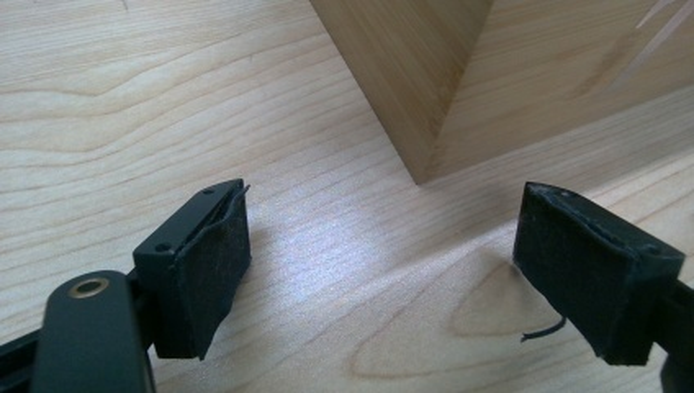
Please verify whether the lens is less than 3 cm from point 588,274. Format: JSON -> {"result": false}
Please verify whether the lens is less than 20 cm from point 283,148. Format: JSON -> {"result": true}
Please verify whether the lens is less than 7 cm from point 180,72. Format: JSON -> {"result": false}
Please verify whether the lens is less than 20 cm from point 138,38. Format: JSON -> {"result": true}
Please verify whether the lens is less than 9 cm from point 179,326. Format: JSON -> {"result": true}
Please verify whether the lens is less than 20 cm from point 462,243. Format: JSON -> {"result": true}
